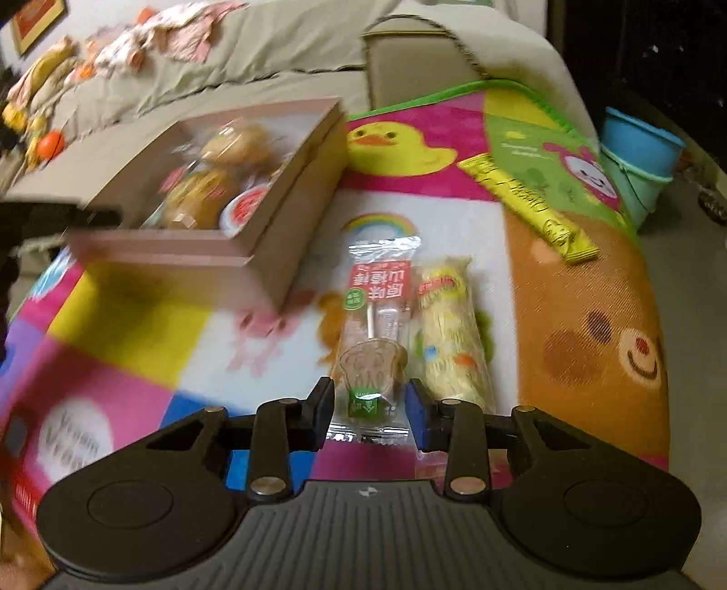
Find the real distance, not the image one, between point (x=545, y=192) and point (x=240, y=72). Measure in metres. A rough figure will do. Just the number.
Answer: 1.04
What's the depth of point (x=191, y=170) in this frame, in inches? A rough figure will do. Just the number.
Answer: 11
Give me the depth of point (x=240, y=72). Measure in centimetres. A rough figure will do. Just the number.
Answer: 84
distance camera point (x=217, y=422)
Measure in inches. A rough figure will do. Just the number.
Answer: 3
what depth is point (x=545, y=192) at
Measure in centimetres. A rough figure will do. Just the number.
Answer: 26
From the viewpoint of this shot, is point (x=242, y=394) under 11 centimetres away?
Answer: no
